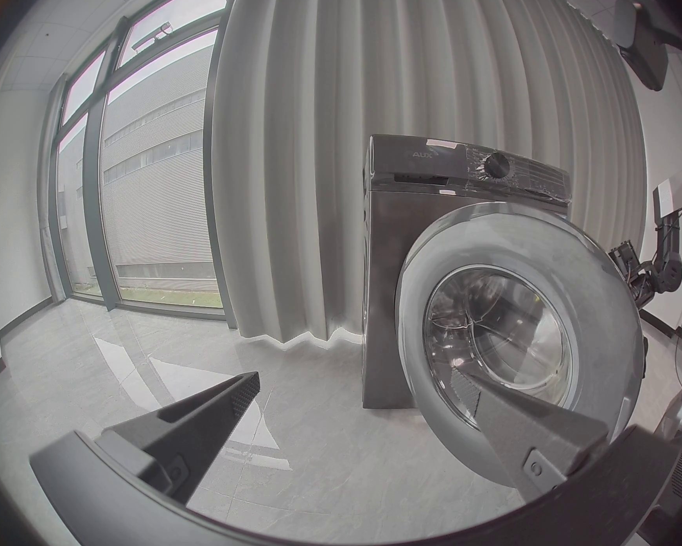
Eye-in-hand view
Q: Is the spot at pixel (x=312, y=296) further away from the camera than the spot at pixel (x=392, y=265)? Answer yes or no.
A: yes
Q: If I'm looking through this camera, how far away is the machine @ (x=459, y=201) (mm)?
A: 394 mm
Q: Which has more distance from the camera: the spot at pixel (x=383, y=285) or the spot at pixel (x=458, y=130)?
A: the spot at pixel (x=458, y=130)
